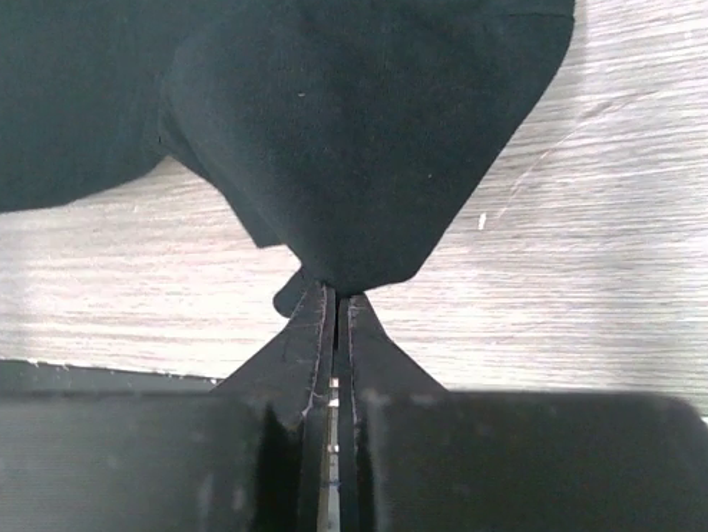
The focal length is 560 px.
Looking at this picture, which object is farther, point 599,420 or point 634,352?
point 634,352

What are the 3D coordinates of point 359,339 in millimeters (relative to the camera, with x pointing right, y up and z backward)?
(1, -14, -106)

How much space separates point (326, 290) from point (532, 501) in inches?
4.45

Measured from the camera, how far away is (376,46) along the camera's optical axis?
26.3 cm

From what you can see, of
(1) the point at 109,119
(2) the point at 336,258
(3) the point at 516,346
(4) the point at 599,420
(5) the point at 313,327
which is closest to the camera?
(4) the point at 599,420

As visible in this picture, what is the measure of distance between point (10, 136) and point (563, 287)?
1.248 ft

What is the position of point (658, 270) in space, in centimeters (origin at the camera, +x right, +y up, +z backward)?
(14.5, -0.2, -26.8)

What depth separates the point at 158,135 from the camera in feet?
1.142

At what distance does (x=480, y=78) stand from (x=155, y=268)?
0.244 m

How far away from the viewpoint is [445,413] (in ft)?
0.112

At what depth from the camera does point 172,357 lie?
383 mm

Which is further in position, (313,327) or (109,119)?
(109,119)

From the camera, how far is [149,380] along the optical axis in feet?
1.288

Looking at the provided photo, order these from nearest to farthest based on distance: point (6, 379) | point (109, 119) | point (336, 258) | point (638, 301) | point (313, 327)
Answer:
point (313, 327), point (336, 258), point (638, 301), point (109, 119), point (6, 379)

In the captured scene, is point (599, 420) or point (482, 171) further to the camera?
point (482, 171)

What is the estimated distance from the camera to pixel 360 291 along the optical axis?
0.468 ft

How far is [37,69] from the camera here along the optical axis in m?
0.375

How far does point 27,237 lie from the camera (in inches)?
16.48

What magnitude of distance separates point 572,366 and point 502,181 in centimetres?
10.1

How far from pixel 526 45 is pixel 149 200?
9.92 inches

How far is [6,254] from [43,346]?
7.8 centimetres

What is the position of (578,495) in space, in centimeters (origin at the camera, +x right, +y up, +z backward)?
(1.2, -1.3, -3.2)

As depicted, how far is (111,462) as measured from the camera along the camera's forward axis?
1.27 inches
